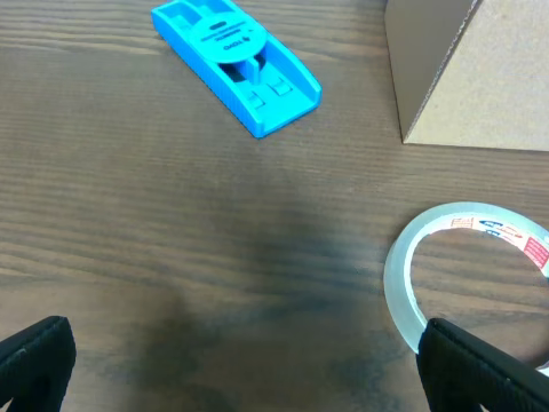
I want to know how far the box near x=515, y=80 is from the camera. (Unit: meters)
0.192 m

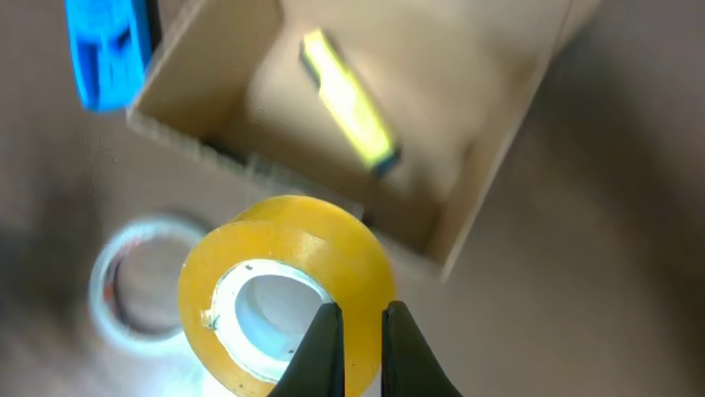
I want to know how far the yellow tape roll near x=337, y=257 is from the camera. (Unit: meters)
0.099 m

